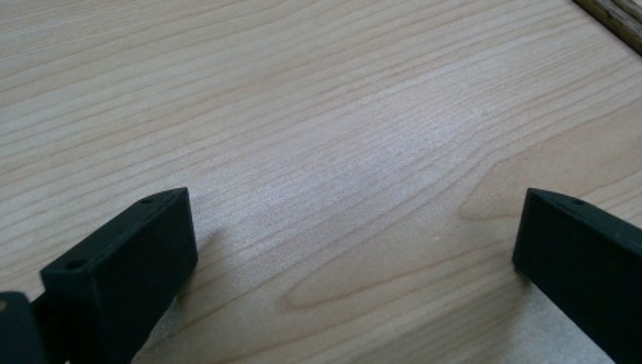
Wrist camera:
<question>Tell me whether point [409, 79] is closer to the camera than point [162, 243]. Reply YES or NO.</question>
<answer>NO.</answer>
<question>Can you tell how far point [467, 64] is from the camera?</question>
<answer>13.1 cm.</answer>
<question>Tell me the distance from the viewpoint to point [193, 257].</question>
<answer>9.2 cm.</answer>
<question>Which of point [398, 338] and point [382, 59] is at the front, depth-wise?</question>
<answer>Point [398, 338].</answer>
<question>In this picture, how far from the camera is point [509, 65]?</question>
<answer>13.1 cm.</answer>
<question>Kindly provide the distance between point [409, 79] and point [509, 65].</question>
<answer>4.2 cm.</answer>
<question>What distance is there between point [193, 257] and point [467, 64]?</question>
<answer>12.3 cm.</answer>
